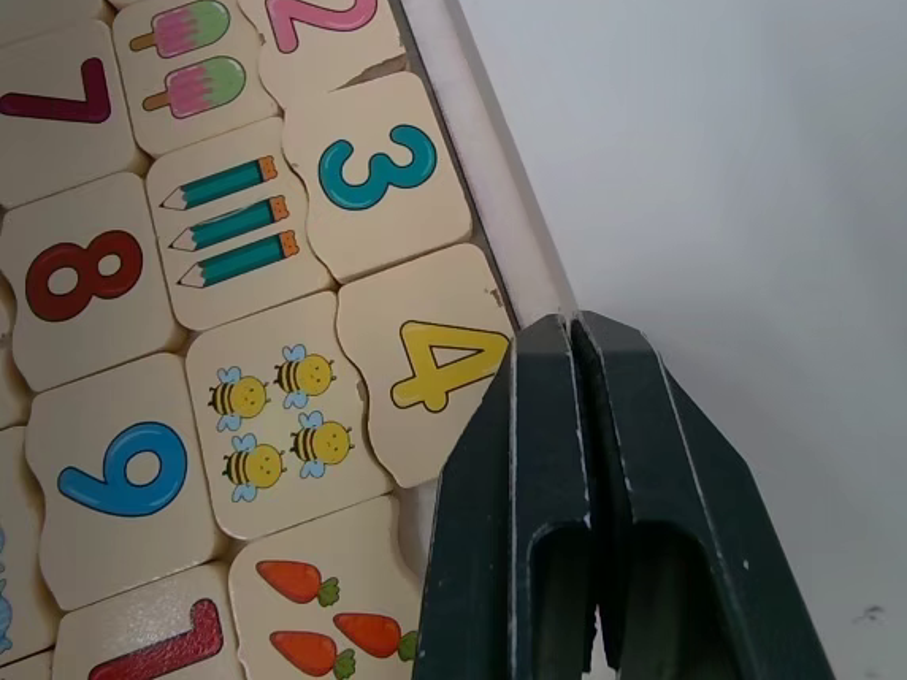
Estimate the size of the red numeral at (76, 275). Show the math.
Physical size ≈ 2.2 cm
Endpoints: (27, 298), (139, 247)
Apparent size = sqrt((139 - 27)^2 + (298 - 247)^2) = 123 px
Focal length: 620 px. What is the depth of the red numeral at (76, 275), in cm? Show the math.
Depth = focal length * physical size / apparent size = 620 * 2.2 / 123 = 11.1 cm
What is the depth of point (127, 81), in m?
0.119
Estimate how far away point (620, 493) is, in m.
0.063
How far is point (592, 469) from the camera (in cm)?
7.0
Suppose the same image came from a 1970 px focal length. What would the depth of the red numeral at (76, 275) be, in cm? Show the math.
Depth = focal length * physical size / apparent size = 1970 * 2.2 / 123 = 35.2 cm
